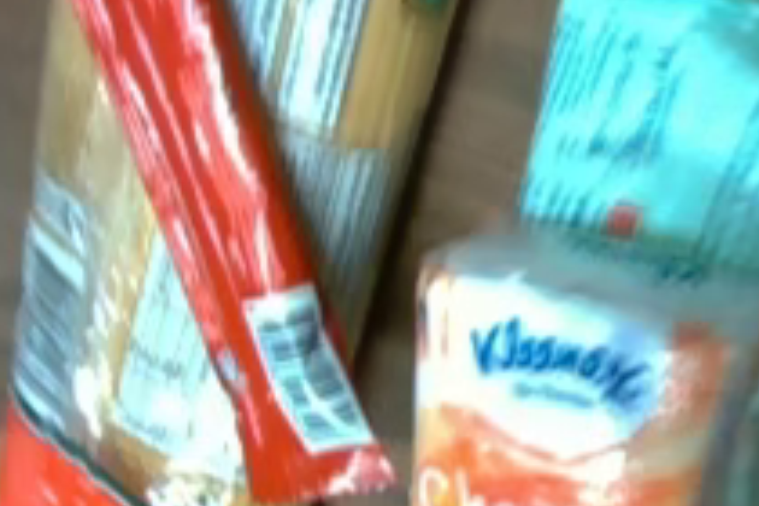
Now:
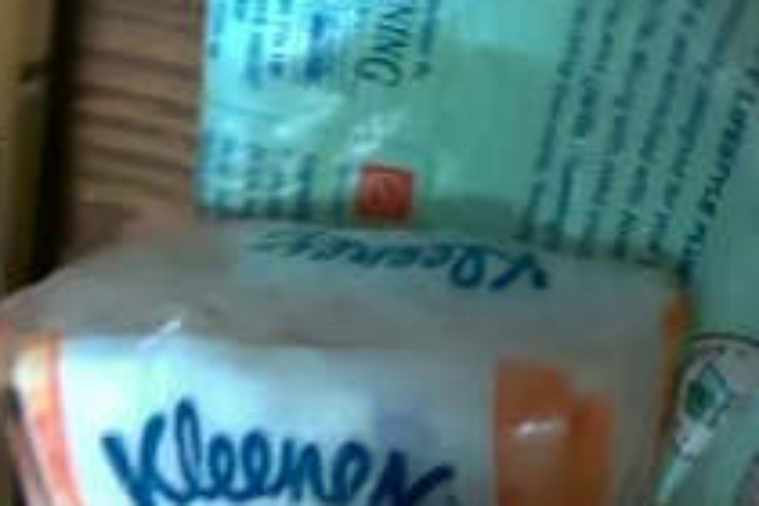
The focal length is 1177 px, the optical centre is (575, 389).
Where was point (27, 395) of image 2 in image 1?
[432, 303]
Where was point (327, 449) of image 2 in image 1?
[584, 349]
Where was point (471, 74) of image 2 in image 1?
[678, 163]
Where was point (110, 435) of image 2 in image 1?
[474, 329]
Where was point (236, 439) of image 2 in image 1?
[539, 339]
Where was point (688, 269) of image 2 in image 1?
out of view
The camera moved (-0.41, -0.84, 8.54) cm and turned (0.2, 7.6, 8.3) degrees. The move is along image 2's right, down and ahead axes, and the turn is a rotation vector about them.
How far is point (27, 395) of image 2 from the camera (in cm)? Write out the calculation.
Same point in image 1: (432, 303)
Lens distortion: small
With the camera's turn undone = (432, 303) rotated by (-0.2, -7.6, -8.3) degrees = (260, 339)
Shift in x = 260 - 27 = 233 px
Pixels from centre = 260 - 575 = -315 px
Depth = (focal length * move right - pixels from centre * move ahead) / shift = (1177 * (-0.41) - (-315) * 8.54) / 233 = (-482.57 - (-2690.1)) / 233 = 2207.53 / 233 = 9.5 cm
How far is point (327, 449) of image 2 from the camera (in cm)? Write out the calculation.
Same point in image 1: (584, 349)
Lens distortion: small
With the camera's turn undone = (584, 349) rotated by (-0.2, -7.6, -8.3) degrees = (422, 363)
Shift in x = 422 - 327 = 95 px
Pixels from centre = 422 - 575 = -153 px
Depth = (focal length * move right - pixels from centre * move ahead) / shift = (1177 * (-0.41) - (-153) * 8.54) / 95 = (-482.57 - (-1306.62)) / 95 = 824.05 / 95 = 8.7 cm
